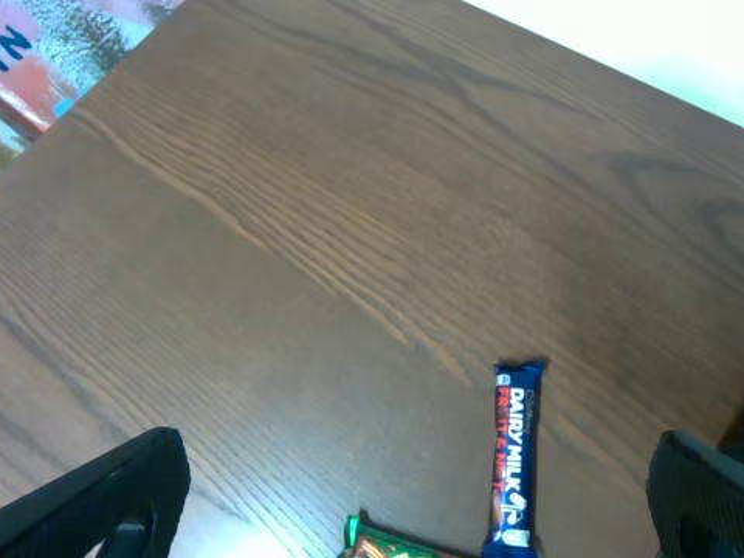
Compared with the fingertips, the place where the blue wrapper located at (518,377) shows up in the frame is higher.
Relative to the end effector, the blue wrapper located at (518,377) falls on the right.
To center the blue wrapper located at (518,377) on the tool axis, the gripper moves 81 mm to the right and 167 mm down.
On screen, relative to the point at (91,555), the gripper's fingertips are higher.
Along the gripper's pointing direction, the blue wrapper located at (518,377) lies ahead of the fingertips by 245 mm.
